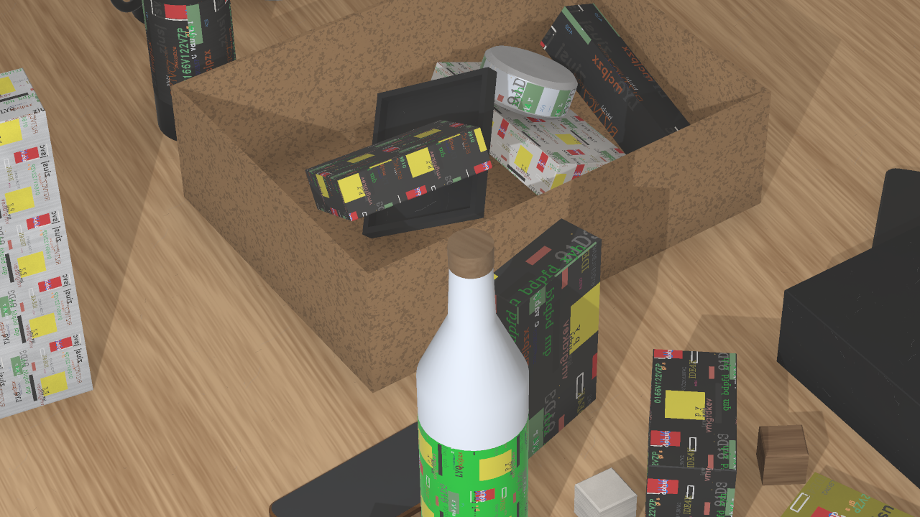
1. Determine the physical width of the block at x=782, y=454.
Roughly 0.04 m
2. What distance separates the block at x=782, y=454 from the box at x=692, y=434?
Roughly 0.09 m
